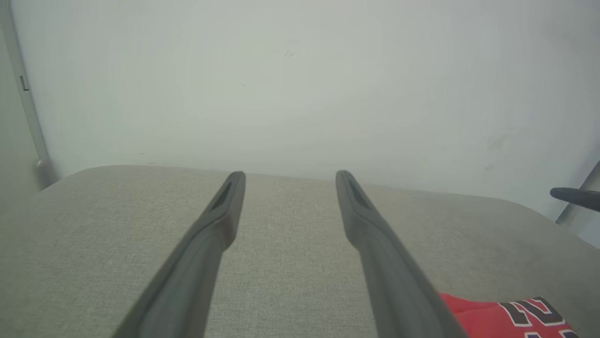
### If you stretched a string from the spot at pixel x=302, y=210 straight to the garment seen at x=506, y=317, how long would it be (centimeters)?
~28.1 cm

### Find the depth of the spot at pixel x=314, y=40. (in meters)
I'd estimate 0.579 m.

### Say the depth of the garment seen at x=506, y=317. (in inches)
Close to 9.1 in.

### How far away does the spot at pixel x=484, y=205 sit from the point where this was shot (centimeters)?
Roughly 51.9 cm from the viewpoint.

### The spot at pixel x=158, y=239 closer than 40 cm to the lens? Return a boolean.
true

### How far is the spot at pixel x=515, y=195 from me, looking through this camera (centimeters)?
About 84.5 cm.

